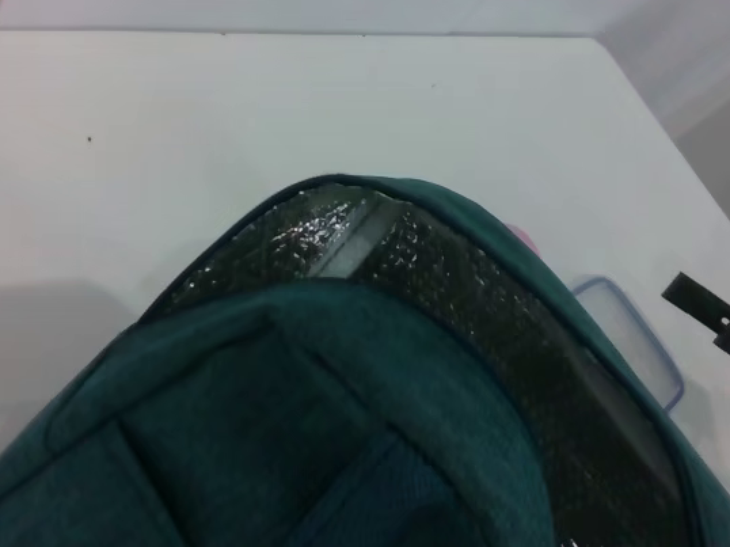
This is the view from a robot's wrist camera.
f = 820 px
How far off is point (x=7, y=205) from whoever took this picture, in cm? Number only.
36.6

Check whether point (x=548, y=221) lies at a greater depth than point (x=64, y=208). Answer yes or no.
yes

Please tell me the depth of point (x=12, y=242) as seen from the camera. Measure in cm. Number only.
35.8

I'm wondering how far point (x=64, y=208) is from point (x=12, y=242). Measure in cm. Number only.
3.3

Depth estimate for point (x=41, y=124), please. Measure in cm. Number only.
40.0

